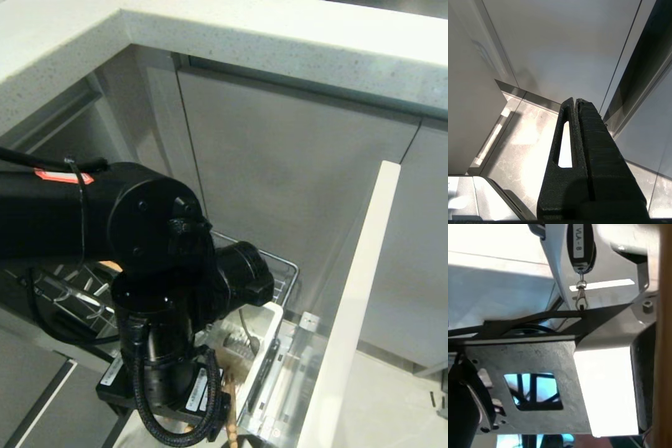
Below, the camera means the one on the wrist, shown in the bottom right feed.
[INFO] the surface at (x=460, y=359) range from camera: 386 mm
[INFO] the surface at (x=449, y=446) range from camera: 357 mm
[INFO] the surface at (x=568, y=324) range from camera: 362 mm
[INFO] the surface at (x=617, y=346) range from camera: 329 mm
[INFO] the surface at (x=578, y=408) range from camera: 394 mm
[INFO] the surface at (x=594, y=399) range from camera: 376 mm
